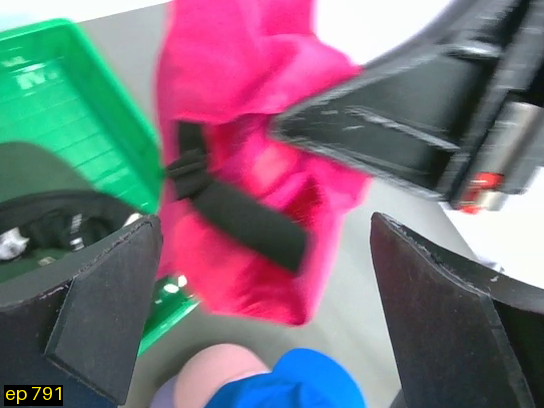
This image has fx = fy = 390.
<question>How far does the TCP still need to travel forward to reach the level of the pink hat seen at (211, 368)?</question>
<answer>Around 0.021 m to go.</answer>
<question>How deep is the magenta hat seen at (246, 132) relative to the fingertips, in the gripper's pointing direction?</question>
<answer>About 0.046 m, forward only.</answer>
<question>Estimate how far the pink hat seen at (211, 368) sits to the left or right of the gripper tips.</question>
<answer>Roughly 0.052 m to the left for the pink hat seen at (211, 368).</answer>
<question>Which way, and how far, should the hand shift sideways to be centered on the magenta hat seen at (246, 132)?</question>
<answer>Estimate: 0.008 m to the left.</answer>
